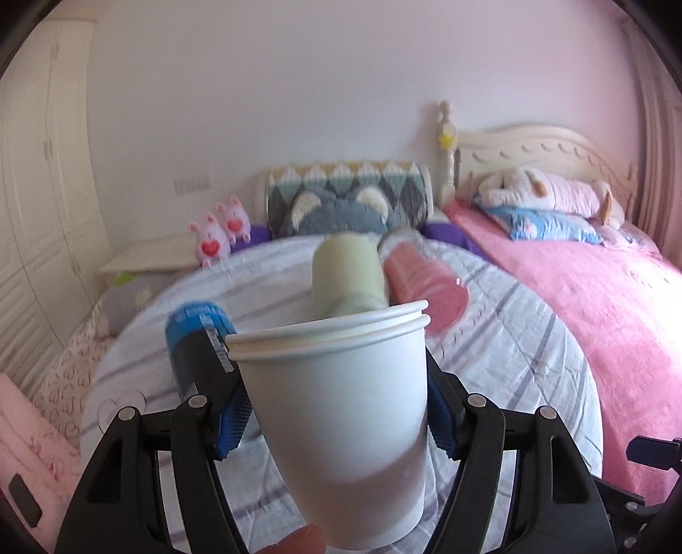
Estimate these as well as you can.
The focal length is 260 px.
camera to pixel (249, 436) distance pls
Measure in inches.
That's 5.9 inches.

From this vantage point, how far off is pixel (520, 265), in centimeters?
64.7 centimeters from the camera.

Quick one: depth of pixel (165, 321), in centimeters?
27.6 centimeters from the camera.

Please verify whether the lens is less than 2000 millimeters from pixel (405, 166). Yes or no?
yes

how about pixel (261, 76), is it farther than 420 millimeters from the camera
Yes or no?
yes

